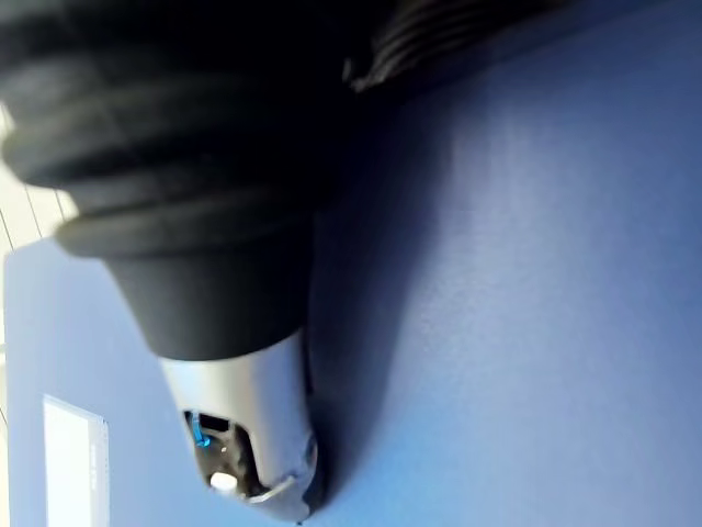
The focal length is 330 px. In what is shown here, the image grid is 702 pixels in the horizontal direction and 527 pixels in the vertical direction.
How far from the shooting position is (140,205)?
0.078m

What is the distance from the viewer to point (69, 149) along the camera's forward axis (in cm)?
7.2

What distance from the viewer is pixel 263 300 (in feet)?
0.283

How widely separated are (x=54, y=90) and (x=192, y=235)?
0.039 meters

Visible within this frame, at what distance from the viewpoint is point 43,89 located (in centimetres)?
5.9

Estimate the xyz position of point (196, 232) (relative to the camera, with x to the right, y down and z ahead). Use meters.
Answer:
(-0.040, -0.012, 0.091)

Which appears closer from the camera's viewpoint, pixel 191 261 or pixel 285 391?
pixel 191 261

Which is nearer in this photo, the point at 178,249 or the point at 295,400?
the point at 178,249

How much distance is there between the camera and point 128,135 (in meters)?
0.089

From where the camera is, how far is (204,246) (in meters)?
0.078

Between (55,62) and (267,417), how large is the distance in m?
0.106

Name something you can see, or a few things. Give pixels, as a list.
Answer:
- blue cover [527, 331]

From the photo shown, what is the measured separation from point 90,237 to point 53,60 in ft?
0.147

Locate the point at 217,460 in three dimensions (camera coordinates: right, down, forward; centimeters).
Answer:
(-3.8, 5.7, 10.2)

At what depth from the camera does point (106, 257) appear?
78 millimetres

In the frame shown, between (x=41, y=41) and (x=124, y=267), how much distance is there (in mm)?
56

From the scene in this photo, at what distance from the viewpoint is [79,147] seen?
0.075m
